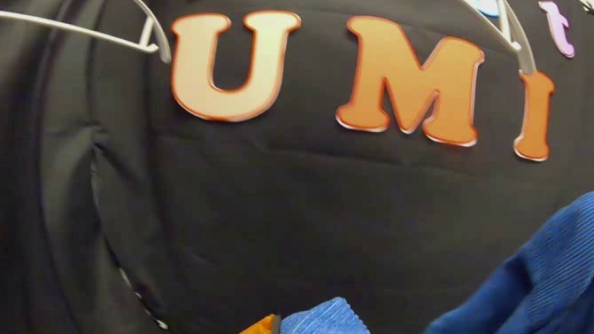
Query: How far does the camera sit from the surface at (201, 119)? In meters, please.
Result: I'd estimate 0.636 meters.
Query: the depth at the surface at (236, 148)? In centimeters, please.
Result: Close to 63.5 centimeters.
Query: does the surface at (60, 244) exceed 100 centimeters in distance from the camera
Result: no
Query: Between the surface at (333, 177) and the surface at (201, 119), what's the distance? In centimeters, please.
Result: Estimated: 34.4 centimeters.
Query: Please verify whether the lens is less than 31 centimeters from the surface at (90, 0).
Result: no
